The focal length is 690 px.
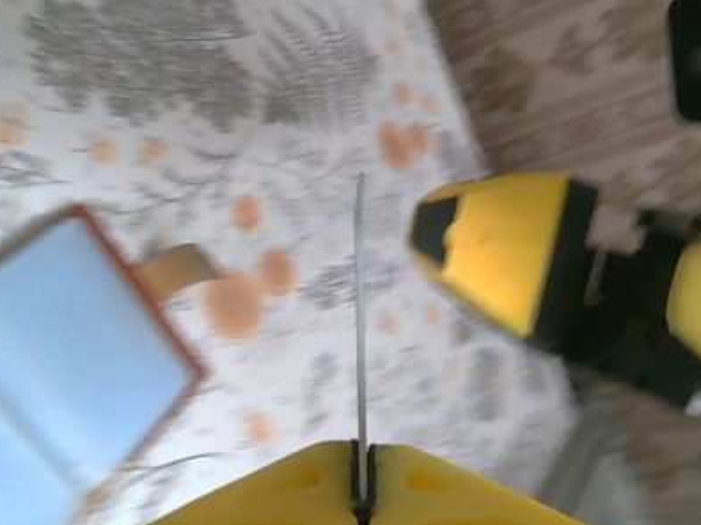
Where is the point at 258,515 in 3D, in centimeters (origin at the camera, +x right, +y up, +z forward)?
(-1.0, -2.6, 7.2)

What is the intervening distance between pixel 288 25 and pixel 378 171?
0.123 metres

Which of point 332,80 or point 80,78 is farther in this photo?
point 332,80

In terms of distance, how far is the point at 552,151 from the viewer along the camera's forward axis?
0.669 meters

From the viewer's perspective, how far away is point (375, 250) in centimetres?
48.5

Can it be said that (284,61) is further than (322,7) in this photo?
No

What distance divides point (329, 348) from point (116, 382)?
0.151 m

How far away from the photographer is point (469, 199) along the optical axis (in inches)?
8.55

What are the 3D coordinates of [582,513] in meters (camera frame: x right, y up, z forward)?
(0.208, -0.224, 0.627)

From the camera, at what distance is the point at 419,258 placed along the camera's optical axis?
0.214m

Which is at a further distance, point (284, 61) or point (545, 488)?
point (545, 488)

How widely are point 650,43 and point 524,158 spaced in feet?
0.514

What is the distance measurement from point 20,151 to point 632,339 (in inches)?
10.17

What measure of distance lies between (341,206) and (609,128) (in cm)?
30.7

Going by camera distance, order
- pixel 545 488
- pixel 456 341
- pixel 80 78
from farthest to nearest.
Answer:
pixel 545 488, pixel 456 341, pixel 80 78

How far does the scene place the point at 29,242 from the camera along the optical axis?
0.963ft

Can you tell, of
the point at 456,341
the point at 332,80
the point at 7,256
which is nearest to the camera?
the point at 7,256

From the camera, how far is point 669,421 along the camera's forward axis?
26.87 inches

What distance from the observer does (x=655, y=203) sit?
62.8 centimetres

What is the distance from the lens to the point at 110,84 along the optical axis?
343 mm

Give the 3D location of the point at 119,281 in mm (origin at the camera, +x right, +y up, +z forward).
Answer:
(-107, -8, 320)

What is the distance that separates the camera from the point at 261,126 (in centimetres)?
42.4

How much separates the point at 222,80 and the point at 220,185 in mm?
68
